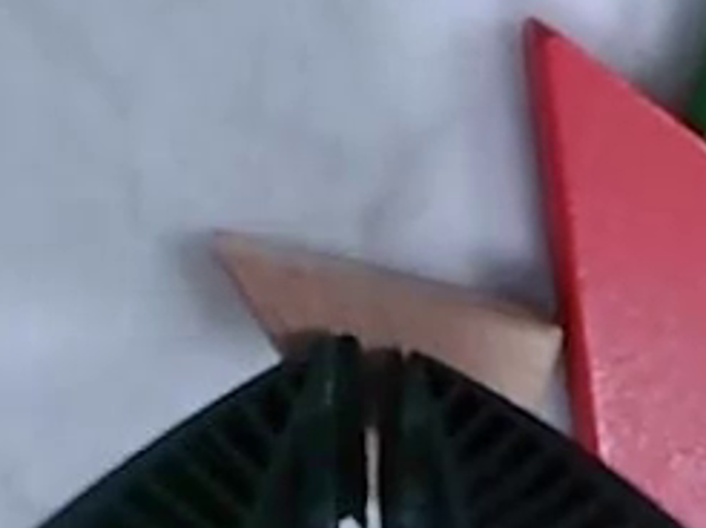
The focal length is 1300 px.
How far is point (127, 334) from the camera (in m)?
0.13
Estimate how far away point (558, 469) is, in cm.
10.5
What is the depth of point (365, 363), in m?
0.12
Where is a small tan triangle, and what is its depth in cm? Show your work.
Pixel: (305, 297)
Edges: (235, 285), (556, 363)
Size in the image = sqrt((556 - 235)^2 + (363 - 285)^2) = 330 px
Actual size: about 3.2 cm
Distance = focal length * actual size / size in the image = 1300 * 3.2 / 330 = 12.6 cm
